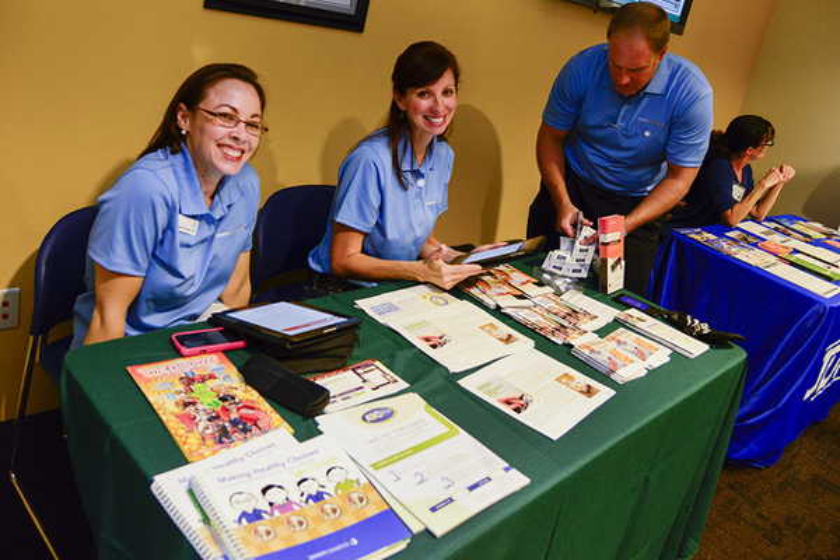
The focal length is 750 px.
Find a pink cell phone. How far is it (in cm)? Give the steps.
Position in the image: (207, 340)
Opposite edges: (172, 343), (244, 339)
Span in pixels = sqrt((244 - 172)**2 + (343 - 339)**2) = 72 px
Physical span ~ 11.5 cm
Distance = focal length * physical span / span in pixels = 750 * 11.5 / 72 = 119.8 cm
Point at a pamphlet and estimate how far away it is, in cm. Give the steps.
Position in the image: (424, 461)
Opposite edges: (318, 416), (503, 497)
Span in pixels = sqrt((503 - 318)**2 + (497 - 416)**2) = 202 px
Physical span ~ 27.8 cm
Distance = focal length * physical span / span in pixels = 750 * 27.8 / 202 = 103.2 cm
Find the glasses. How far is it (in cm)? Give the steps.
Position in the image: (234, 122)
Opposite edges: (198, 108), (268, 130)
Span in pixels = sqrt((268 - 198)**2 + (130 - 108)**2) = 73 px
Physical span ~ 13.1 cm
Distance = focal length * physical span / span in pixels = 750 * 13.1 / 73 = 134.6 cm
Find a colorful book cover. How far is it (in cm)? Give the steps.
Position in the image: (205, 403)
Opposite edges: (128, 368), (290, 431)
Span in pixels = sqrt((290 - 128)**2 + (431 - 368)**2) = 174 px
Physical span ~ 24.7 cm
Distance = focal length * physical span / span in pixels = 750 * 24.7 / 174 = 106.5 cm
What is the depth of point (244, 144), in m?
1.361
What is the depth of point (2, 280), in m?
1.649
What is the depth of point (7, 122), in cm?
153.0
